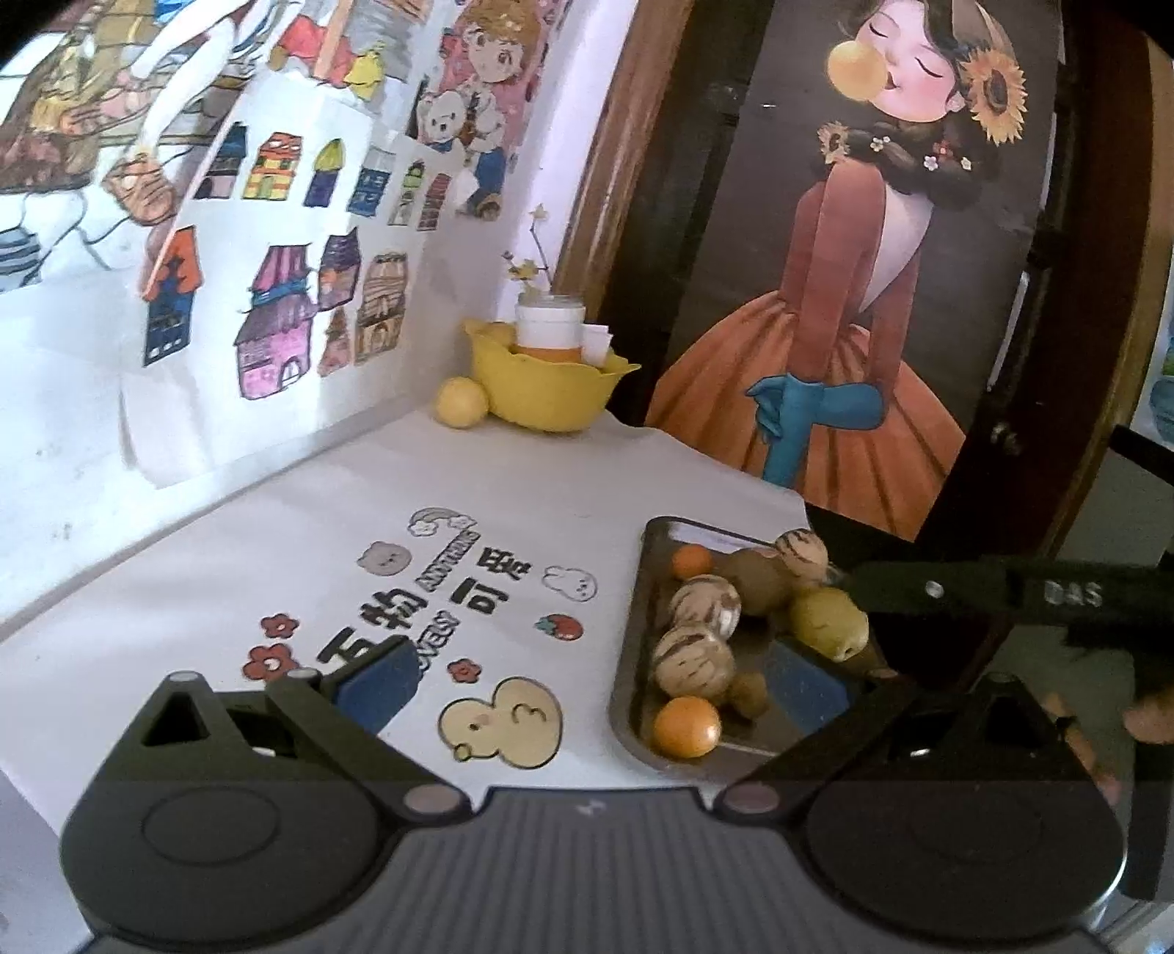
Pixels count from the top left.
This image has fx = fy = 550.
Left/right direction to push the printed white cloth near column 456, row 588 to the yellow pear: right.
With the yellow pear as the reference, the steel tray near column 629, row 646 lies to the left in the picture.
the depth move for the printed white cloth near column 456, row 588 to reach the lemon, relative to the camera, is farther
Given the location of the yellow pear near column 830, row 624, the move that brings the yellow bowl near column 547, row 386 there in camera terms is 21.6cm right, 21.6cm down and 23.6cm back.
In distance from the camera, the lemon compared with the steel tray near column 629, row 646 is farther.
Considering only the image's vertical axis, the way the lemon lies from the yellow pear is up.
For the yellow pear to get to the lemon, it must be dragged across the image to the left.
The lemon is the target; the vertical direction the printed white cloth near column 456, row 588 needs to travel in the image is up.
